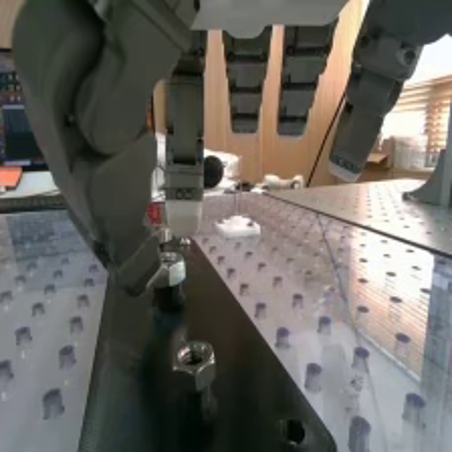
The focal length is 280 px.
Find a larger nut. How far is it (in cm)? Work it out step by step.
Location: (194, 362)
Edge pixels: (174, 366), (214, 366)
Size in pixels = 214 − 174 = 40 px
Physical size ≈ 1.2 cm
Distance = focal length × physical size / size in pixels = 280 × 1.2 / 40 = 8.4 cm
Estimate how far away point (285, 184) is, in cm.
284.7
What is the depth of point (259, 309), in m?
0.156
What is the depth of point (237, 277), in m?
0.193
